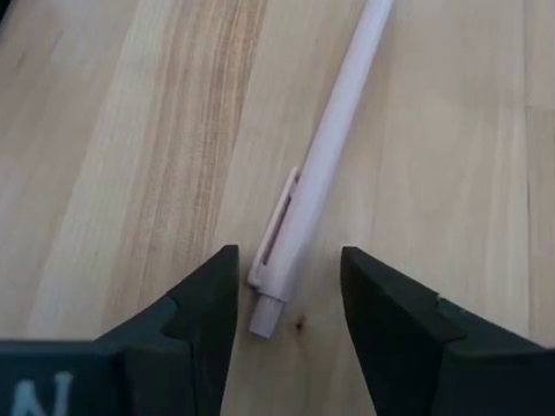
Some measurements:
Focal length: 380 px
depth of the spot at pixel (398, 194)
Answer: 4.3 inches
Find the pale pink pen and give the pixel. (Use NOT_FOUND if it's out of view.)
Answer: (320, 162)
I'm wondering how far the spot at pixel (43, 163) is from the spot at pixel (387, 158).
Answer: 4.0 inches
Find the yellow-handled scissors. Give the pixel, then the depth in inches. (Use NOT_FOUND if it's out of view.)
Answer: NOT_FOUND
